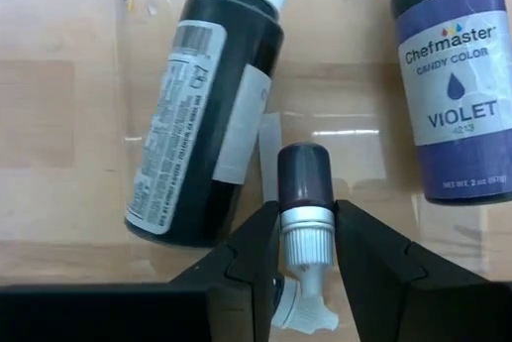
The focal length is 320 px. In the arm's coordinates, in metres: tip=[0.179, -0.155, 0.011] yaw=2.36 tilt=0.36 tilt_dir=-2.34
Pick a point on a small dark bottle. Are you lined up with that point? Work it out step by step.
Small dark bottle: pixel (305, 180)
Where the gripper would land: (312, 218)
Offset right in the picture ≈ -0.003 m
Offset up in the picture ≈ 0.013 m
Picture right, in the arm's axes = (cos(yaw), sin(yaw)) = (cos(2.36), sin(2.36)) = (-0.710, 0.704)
Picture up, in the arm's axes = (-sin(yaw), cos(yaw)) = (-0.704, -0.710)
Move = offset right × picture right + offset up × picture up = -0.003 × (-0.710, 0.704) + 0.013 × (-0.704, -0.710) = (-0.007, -0.011) m
Goal = tip + move = (0.179, -0.155) + (-0.007, -0.011) = (0.172, -0.166) m
Distance to move = √((-0.007)² + (-0.011)²) = 0.013 m
Lined up (within 0.02 m)? 0.013 < 0.02, so yes
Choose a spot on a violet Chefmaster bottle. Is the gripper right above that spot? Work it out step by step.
Violet Chefmaster bottle: pixel (462, 86)
Where the gripper would land: (312, 218)
Offset right in the picture ≈ 0.045 m
Offset up in the picture ≈ 0.042 m
Picture right, in the arm's axes = (cos(yaw), sin(yaw)) = (cos(2.36), sin(2.36)) = (-0.710, 0.704)
Picture up, in the arm's axes = (-sin(yaw), cos(yaw)) = (-0.704, -0.710)
Move = offset right × picture right + offset up × picture up = 0.045 × (-0.710, 0.704) + 0.042 × (-0.704, -0.710) = (-0.062, 0.002) m
Goal = tip + move = (0.179, -0.155) + (-0.062, 0.002) = (0.117, -0.153) m
Distance to move = √((-0.062)² + 0.002²) = 0.062 m
Lined up (within 0.02 m)? 0.062 ≥ 0.02, so no
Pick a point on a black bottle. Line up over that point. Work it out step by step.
Black bottle: pixel (200, 116)
Where the gripper would land: (312, 218)
Offset right in the picture ≈ -0.033 m
Offset up in the picture ≈ 0.031 m
Picture right, in the arm's axes = (cos(yaw), sin(yaw)) = (cos(2.36), sin(2.36)) = (-0.710, 0.704)
Picture up, in the arm's axes = (-sin(yaw), cos(yaw)) = (-0.704, -0.710)
Move = offset right × picture right + offset up × picture up = -0.033 × (-0.710, 0.704) + 0.031 × (-0.704, -0.710) = (0.002, -0.045) m
Goal = tip + move = (0.179, -0.155) + (0.002, -0.045) = (0.181, -0.200) m
Distance to move = √(0.002² + (-0.045)²) = 0.045 m
Lined up before moving (within 0.02 m)? 0.045 ≥ 0.02, so no
